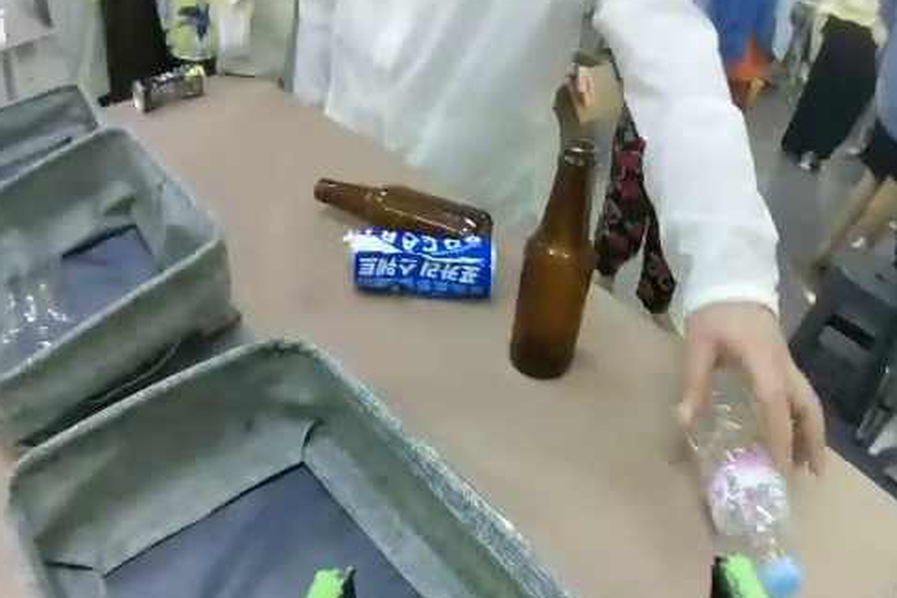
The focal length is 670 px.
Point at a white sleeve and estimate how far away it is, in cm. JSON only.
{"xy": [698, 165], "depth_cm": 48.9}
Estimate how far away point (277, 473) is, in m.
0.425
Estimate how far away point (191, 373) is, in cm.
36.9
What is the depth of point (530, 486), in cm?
46.0
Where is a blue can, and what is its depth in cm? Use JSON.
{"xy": [412, 263], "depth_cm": 57.1}
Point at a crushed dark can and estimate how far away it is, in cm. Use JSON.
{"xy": [181, 82], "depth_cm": 86.2}
